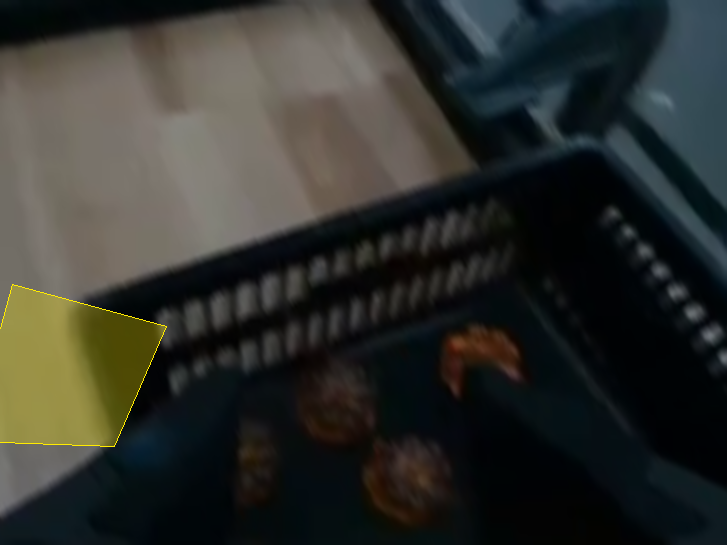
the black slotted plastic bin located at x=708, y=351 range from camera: 0.184 meters
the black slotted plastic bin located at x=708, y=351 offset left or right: Right: 0.101 meters
